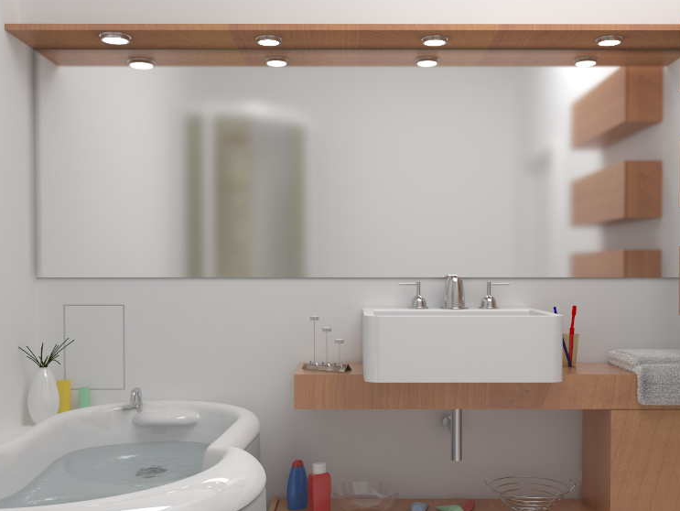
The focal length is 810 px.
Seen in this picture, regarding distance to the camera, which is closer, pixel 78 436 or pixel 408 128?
pixel 78 436

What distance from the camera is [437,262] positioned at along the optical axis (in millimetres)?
3170

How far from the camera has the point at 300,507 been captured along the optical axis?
3.03 meters

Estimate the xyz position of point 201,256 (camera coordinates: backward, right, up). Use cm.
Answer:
(-318, -54, -1)

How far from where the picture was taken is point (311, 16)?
3.06 m

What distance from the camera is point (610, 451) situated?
2801 mm

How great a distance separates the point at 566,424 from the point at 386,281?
908 millimetres

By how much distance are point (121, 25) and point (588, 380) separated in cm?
207

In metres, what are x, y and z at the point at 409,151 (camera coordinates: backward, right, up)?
(-3.18, 0.27, 0.40)

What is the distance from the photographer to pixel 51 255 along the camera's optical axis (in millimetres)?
3196

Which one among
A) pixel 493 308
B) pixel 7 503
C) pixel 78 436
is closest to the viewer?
pixel 7 503

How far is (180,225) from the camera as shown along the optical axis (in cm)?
319

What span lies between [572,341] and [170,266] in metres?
1.56

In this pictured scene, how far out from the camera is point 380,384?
282cm

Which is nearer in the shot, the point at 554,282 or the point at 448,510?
the point at 448,510

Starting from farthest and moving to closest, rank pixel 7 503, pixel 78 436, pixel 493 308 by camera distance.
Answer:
pixel 493 308, pixel 78 436, pixel 7 503

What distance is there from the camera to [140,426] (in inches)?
120

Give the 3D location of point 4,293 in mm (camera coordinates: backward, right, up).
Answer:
(-2904, -1193, -136)

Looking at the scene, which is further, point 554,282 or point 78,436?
point 554,282

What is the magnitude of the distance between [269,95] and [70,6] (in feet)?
2.61

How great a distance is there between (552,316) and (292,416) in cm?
113

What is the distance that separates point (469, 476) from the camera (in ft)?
10.4

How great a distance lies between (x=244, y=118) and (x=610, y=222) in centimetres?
149
